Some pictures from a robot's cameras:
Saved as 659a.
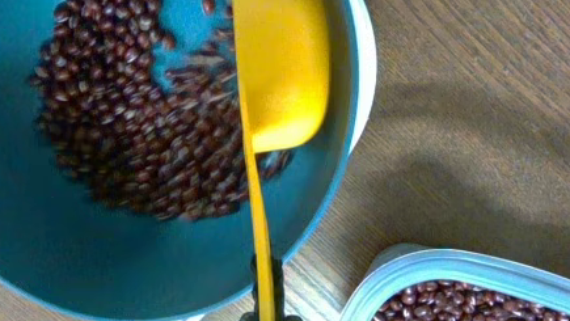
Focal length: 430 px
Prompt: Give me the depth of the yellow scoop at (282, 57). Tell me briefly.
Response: That's 12.9cm.

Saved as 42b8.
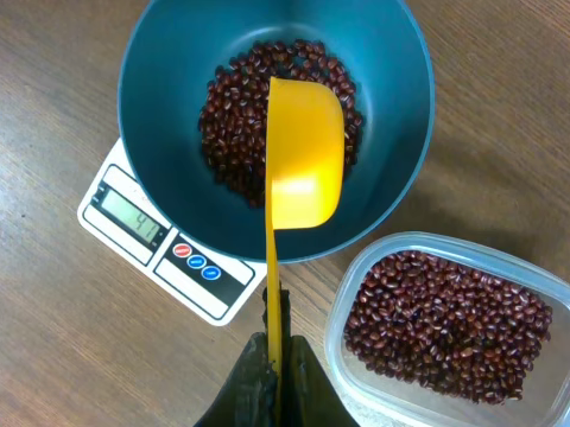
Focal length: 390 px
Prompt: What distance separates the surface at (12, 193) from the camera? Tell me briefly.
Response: That's 33.0cm.

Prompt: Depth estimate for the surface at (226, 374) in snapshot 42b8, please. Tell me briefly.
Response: Close to 33.0cm.

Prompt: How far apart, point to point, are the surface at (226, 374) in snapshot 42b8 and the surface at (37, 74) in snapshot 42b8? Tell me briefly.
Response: Estimated: 29.8cm.

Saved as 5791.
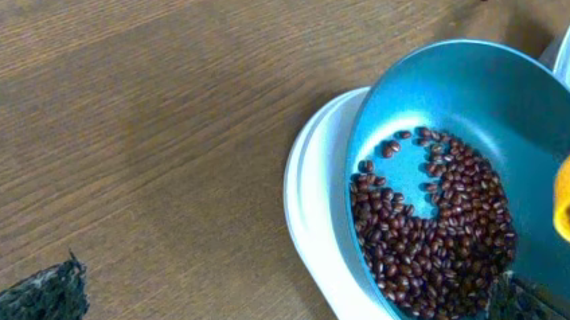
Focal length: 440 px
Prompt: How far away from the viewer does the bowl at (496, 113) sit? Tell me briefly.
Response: About 27.5cm from the camera.

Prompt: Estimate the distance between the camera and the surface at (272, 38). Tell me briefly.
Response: Looks like 31.7cm.

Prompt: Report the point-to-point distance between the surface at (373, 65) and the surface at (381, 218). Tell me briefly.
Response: They're about 13.2cm apart.

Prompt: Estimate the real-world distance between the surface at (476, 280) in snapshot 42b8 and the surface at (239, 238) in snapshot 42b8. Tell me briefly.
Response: Somewhere around 16.9cm.

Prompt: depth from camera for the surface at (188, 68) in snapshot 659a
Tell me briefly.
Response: The surface at (188, 68) in snapshot 659a sits about 20.6cm away.

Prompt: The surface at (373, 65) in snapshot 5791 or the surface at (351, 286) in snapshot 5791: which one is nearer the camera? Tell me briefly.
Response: Pretty sure it's the surface at (351, 286) in snapshot 5791.

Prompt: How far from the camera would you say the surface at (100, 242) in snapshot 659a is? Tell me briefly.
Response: About 18.1cm from the camera.

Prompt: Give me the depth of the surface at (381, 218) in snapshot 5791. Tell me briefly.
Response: I'd estimate 25.9cm.

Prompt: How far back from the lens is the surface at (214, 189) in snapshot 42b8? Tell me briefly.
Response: Approximately 26.5cm.

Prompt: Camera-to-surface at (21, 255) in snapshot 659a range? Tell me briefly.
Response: Roughly 15.7cm.

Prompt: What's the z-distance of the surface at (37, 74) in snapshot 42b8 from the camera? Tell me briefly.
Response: 31.7cm from the camera.

